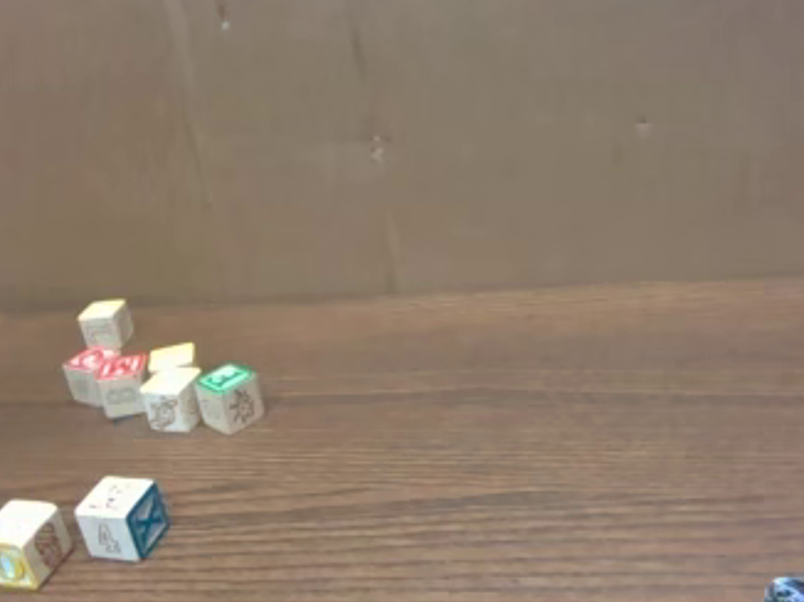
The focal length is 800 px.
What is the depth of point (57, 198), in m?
0.702
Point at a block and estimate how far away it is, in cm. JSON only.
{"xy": [20, 541], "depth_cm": 38.5}
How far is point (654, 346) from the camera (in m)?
0.514
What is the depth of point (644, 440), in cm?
42.6
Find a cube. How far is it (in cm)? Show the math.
Position in the image: (230, 388)
Endpoints: (201, 413), (258, 384)
Apparent span = sqrt((258 - 201)^2 + (413 - 384)^2) = 64 px
Physical span: about 4.0 cm
Distance = focal length * physical span / apparent span = 800 * 4.0 / 64 = 50.0 cm
